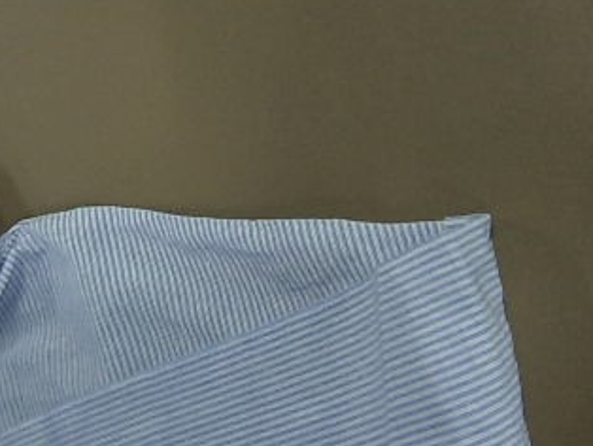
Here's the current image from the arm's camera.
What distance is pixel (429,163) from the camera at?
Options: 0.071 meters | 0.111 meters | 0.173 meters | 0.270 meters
0.270 meters

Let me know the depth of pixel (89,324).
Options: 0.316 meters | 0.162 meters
0.316 meters

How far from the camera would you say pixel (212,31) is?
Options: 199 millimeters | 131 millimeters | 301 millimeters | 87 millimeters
301 millimeters

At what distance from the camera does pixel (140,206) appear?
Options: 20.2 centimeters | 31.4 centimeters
31.4 centimeters

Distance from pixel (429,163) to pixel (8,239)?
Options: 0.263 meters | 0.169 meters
0.169 meters

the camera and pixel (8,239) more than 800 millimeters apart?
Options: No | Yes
No

